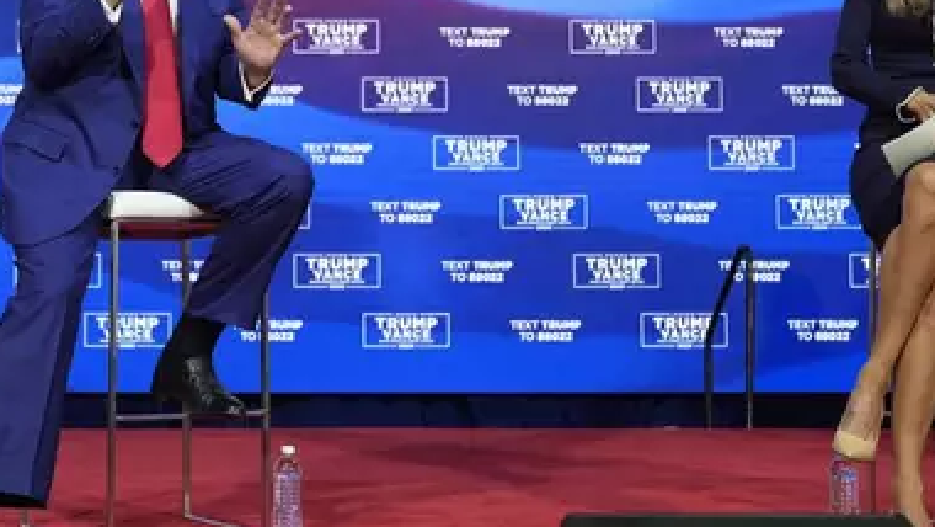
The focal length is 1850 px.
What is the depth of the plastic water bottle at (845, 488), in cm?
392.4
